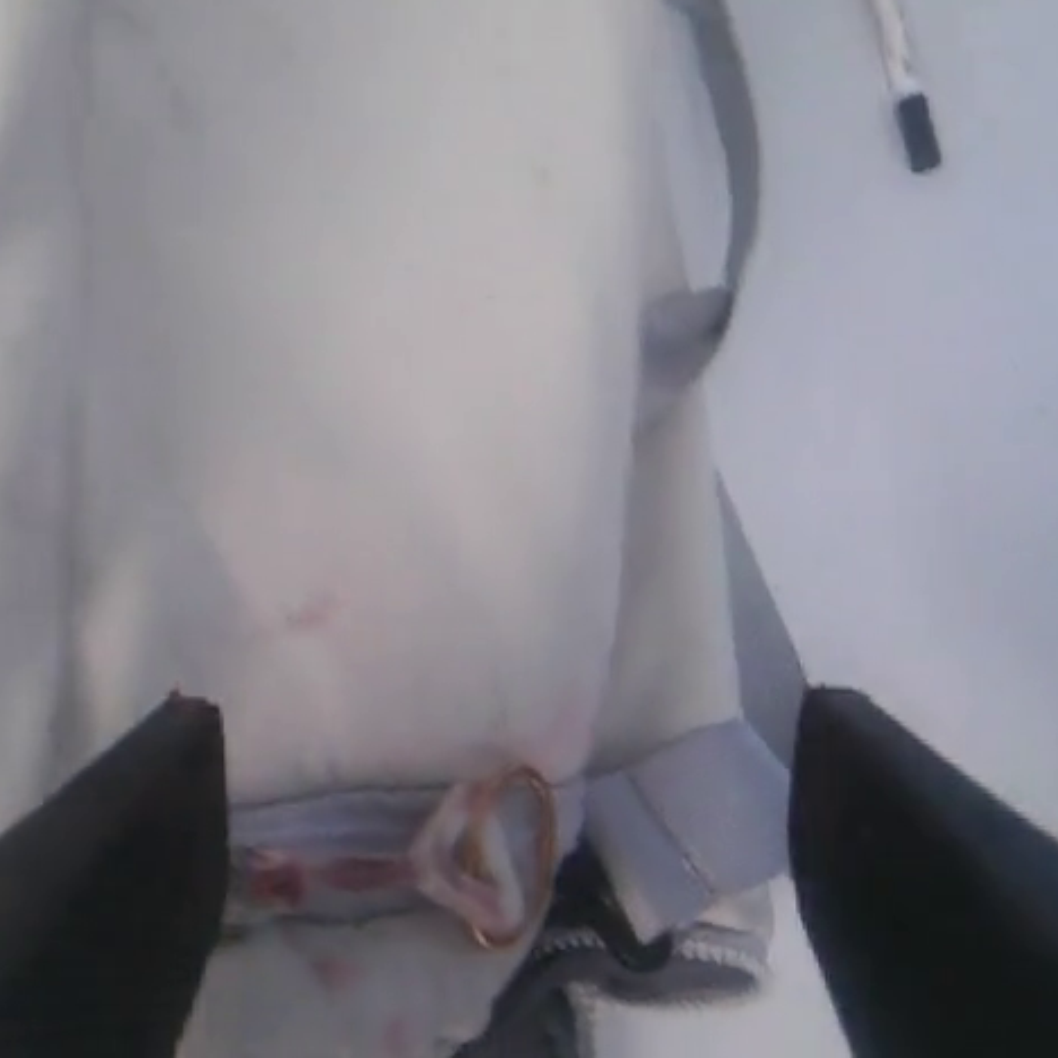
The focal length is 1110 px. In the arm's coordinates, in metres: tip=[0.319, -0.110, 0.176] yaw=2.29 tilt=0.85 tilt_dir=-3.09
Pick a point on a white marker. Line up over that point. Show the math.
White marker: pixel (896, 64)
Spot straight below the gripper: (267, 764)
Offset right in the image ≈ 0.303 m
Offset up in the image ≈ 0.292 m
Image right, in the arm's axes = (cos(yaw), sin(yaw)) = (cos(2.29), sin(2.29)) = (-0.659, 0.752)
Image up, in the arm's axes = (-sin(yaw), cos(yaw)) = (-0.752, -0.659)
Move = offset right × image right + offset up × image up = 0.303 × (-0.659, 0.752) + 0.292 × (-0.752, -0.659) = (-0.419, 0.035) m
Target = tip + move = (0.319, -0.110) + (-0.419, 0.035) = (-0.100, -0.075) m
Distance to move = √((-0.419)² + 0.035²) = 0.420 m
Already lined up (within 0.02 m)? 0.420 ≥ 0.02, so no
